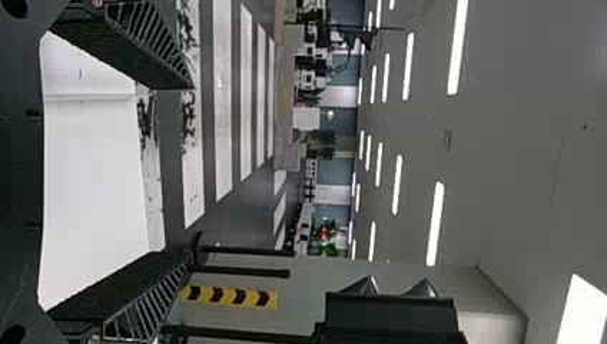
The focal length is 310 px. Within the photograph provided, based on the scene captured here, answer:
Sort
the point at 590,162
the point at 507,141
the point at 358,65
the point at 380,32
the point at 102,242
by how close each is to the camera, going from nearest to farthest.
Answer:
the point at 102,242 < the point at 590,162 < the point at 507,141 < the point at 380,32 < the point at 358,65

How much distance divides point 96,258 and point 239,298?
2134 millimetres

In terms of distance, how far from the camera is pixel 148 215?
6.600 feet

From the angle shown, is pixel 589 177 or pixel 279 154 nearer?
pixel 589 177

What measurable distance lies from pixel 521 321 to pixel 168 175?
284.3cm

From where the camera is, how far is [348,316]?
1.704 m

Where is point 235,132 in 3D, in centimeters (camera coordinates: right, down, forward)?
(-84.0, -46.9, 382.9)

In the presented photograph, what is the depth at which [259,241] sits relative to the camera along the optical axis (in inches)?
222.32

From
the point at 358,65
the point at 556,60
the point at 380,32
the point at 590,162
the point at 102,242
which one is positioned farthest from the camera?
the point at 358,65

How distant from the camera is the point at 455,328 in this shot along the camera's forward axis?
5.414 ft

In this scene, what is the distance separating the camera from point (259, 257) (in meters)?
3.283

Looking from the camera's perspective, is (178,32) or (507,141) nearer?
(178,32)

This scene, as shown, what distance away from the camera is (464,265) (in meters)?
3.343

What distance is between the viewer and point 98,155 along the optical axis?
1.707ft

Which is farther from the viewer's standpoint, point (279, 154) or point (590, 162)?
point (279, 154)

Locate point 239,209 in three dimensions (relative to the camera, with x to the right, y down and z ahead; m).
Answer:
(-0.866, 0.534, 4.215)

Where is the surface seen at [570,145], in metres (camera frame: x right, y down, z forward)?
(1.724, -0.162, 1.987)

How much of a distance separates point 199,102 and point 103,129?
7.642 ft

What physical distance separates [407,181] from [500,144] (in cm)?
303.2

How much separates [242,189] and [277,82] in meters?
3.080

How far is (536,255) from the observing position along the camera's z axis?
7.399 feet

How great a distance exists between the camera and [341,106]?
13.110m

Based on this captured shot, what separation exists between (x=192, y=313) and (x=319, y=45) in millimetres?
8642
